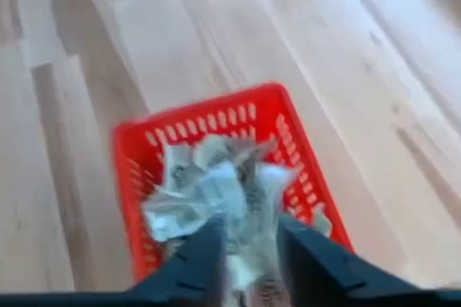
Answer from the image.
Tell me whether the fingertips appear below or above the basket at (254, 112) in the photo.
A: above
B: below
B: below
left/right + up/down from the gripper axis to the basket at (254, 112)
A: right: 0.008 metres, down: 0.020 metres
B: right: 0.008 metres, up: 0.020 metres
B: right: 0.008 metres, up: 0.020 metres
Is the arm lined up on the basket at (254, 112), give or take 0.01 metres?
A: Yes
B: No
B: No
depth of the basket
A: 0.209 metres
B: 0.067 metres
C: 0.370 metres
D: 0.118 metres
A: 0.209 metres
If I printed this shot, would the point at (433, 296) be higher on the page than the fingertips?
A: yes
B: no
B: no
